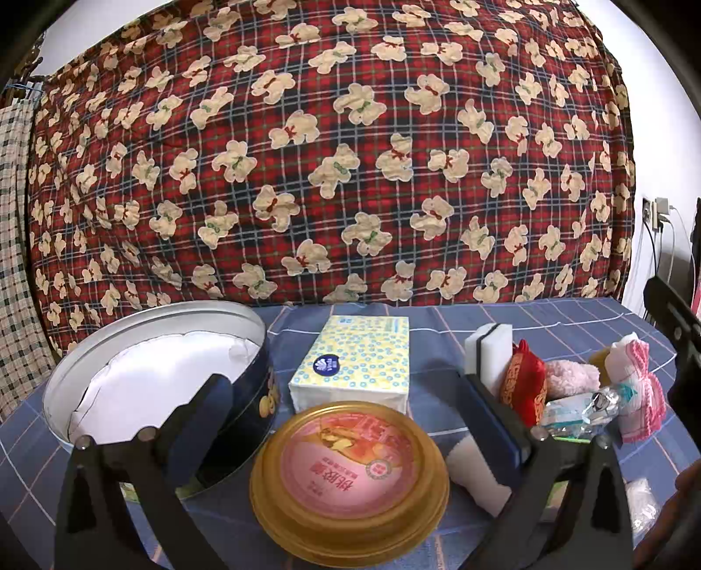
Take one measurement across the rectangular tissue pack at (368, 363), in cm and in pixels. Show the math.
Real span ≈ 9.1 cm
Endpoints: (301, 363), (409, 364)
Apparent span = √((409 − 301)² + (364 − 363)²) = 108 px
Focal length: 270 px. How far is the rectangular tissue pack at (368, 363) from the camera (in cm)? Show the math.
Distance from the camera = focal length × real span / apparent span = 270 × 9.1 / 108 = 22.8 cm
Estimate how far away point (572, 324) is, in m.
0.351
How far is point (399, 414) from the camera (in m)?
0.160
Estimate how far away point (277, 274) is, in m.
0.435
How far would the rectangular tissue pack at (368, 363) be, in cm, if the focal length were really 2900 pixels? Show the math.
Distance from the camera = focal length × real span / apparent span = 2900 × 9.1 / 108 = 244.4 cm
